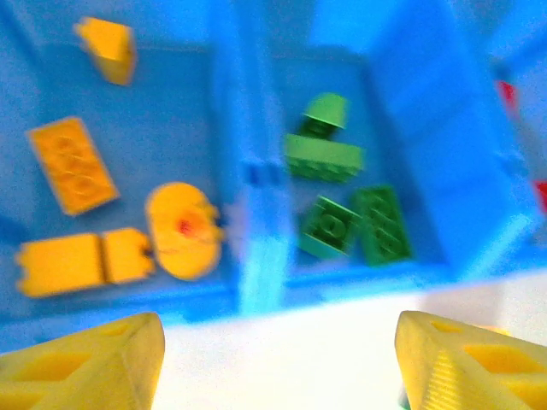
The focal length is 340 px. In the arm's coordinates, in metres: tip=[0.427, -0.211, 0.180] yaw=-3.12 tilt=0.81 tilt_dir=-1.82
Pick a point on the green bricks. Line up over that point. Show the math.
Green bricks: at (329, 226)
Spot straight below the gripper: (230, 323)
Error right in the picture ≈ 0.069 m
Error up in the picture ≈ 0.064 m
Picture right, in the arm's axes = (cos(yaw), sin(yaw)) = (cos(-3.12), sin(-3.12)) = (-1.000, -0.022)
Picture up, in the arm's axes = (-sin(yaw), cos(yaw)) = (0.022, -1.000)
Move = error right × picture right + error up × picture up = 0.069 × (-1.000, -0.022) + 0.064 × (0.022, -1.000) = (-0.068, -0.066) m
New position = tip + move = (0.427, -0.211) + (-0.068, -0.066) = (0.359, -0.277) m
Length of the move = √((-0.068)² + (-0.066)²) = 0.095 m
Lined up already (within 0.02 m)? 0.095 ≥ 0.02, so no
